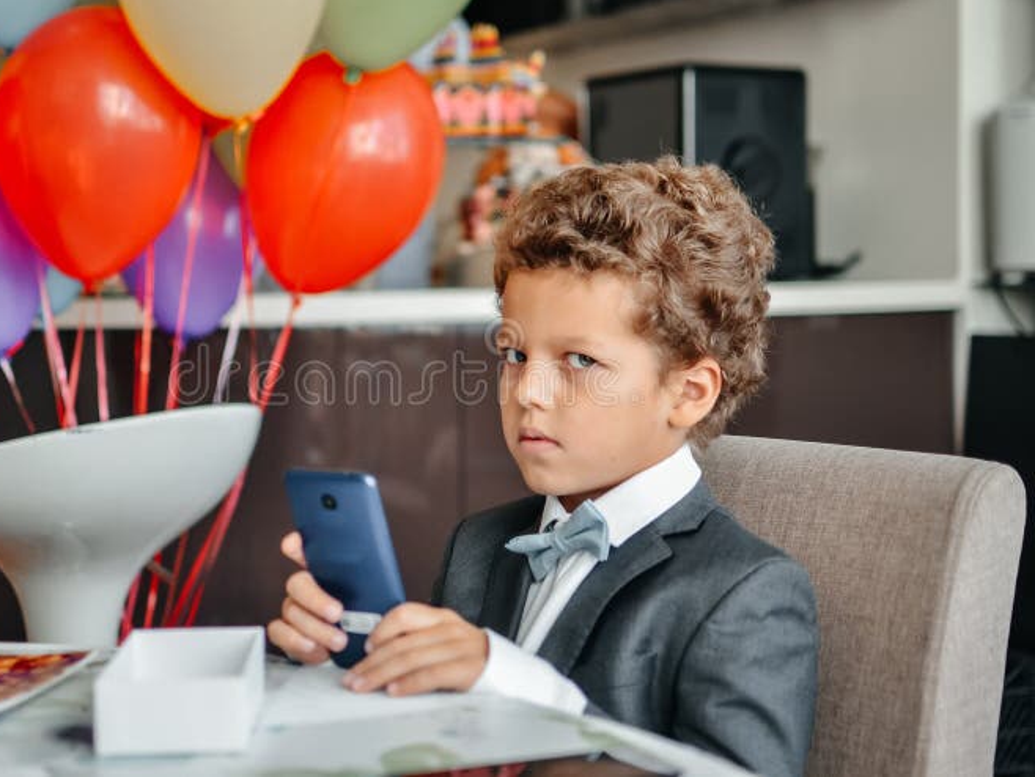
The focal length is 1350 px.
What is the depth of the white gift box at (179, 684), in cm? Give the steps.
Edge pixels: (93, 691), (264, 691)
Physical span ≈ 8.8 cm
Apparent span = 264 − 93 = 171 px
Distance from the camera = focal length × physical span ÷ apparent span = 1350 × 8.8 ÷ 171 = 69.5 cm
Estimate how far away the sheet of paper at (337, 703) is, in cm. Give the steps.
Edge pixels: (259, 718), (465, 696)
Physical span ≈ 12.3 cm
Apparent span = √((465 − 259)² + (718 − 696)²) = 207 px
Distance from the camera = focal length × physical span ÷ apparent span = 1350 × 12.3 ÷ 207 = 80.2 cm
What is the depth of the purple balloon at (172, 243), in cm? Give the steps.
Edge pixels: (231, 178), (137, 301)
Physical span ≈ 22.0 cm
Apparent span = √((231 − 137)² + (301 − 178)²) = 155 px
Distance from the camera = focal length × physical span ÷ apparent span = 1350 × 22.0 ÷ 155 = 191.6 cm
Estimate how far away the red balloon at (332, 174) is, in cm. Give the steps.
Edge pixels: (323, 53), (323, 293)
Physical span ≈ 31.0 cm
Apparent span = 293 − 53 = 240 px
Distance from the camera = focal length × physical span ÷ apparent span = 1350 × 31.0 ÷ 240 = 174.4 cm
